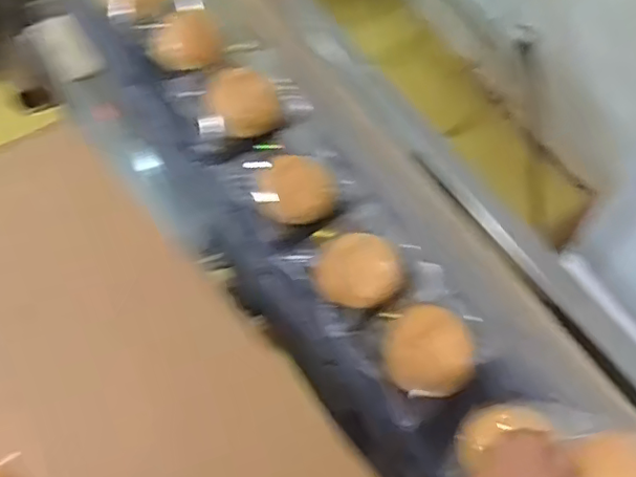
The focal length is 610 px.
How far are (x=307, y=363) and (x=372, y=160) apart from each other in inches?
11.39

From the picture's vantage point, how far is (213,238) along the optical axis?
2.663 feet

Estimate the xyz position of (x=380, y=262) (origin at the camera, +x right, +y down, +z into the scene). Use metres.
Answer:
(0.074, 0.031, 0.707)

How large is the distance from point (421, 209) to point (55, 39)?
0.654m

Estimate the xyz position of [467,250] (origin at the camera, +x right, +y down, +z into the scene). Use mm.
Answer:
(191, 18, 767)

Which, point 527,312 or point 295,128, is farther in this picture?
point 295,128

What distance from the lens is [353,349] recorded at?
69.3cm

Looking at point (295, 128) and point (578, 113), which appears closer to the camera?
point (295, 128)

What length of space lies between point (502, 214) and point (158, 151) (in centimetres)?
47.8

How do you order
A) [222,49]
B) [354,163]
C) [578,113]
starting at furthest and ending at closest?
1. [578,113]
2. [222,49]
3. [354,163]

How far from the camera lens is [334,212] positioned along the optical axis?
2.669 ft

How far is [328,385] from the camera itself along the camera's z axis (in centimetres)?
76.6

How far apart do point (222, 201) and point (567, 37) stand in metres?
1.187

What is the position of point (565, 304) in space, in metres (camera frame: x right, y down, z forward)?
(0.304, 0.083, 0.732)

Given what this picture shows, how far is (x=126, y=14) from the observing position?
3.242ft

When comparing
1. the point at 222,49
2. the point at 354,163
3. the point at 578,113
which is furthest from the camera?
the point at 578,113

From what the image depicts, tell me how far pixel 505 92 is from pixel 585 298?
4.062ft

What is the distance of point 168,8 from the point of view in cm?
100.5

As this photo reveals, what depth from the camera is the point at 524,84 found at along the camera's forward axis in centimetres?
178.3

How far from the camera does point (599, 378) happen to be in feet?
2.238

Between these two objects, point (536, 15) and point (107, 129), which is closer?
point (107, 129)

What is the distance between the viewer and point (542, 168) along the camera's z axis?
167.6cm

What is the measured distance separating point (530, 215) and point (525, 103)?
34.0 centimetres
